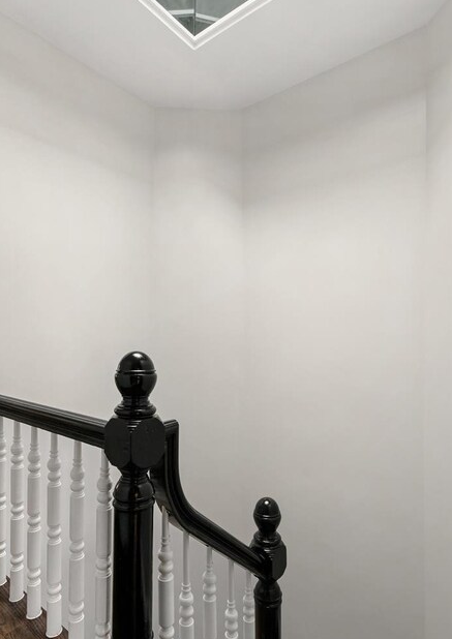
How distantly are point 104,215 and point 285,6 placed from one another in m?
1.35

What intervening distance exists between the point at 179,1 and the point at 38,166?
1076 mm

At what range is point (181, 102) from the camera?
278 cm

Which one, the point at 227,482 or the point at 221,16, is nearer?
the point at 221,16

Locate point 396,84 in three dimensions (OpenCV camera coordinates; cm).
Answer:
(90, -123, 231)

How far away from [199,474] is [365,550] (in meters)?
1.08

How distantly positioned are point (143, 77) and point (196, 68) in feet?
1.04

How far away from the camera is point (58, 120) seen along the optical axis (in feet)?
7.25

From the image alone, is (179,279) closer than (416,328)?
No

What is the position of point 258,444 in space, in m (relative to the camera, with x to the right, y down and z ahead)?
(0.21, 0.84, 2.72)

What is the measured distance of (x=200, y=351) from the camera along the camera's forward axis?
272cm

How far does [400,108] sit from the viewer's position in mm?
2296

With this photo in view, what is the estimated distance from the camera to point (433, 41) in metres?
2.16

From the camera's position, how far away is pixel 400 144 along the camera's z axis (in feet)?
7.48

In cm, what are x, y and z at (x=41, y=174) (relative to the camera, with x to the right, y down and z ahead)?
(-92, -72, 210)

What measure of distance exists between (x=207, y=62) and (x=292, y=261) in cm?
120

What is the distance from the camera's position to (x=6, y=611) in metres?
1.30

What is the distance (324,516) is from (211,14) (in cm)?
281

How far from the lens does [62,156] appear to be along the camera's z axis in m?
2.21

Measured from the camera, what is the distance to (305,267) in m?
2.58
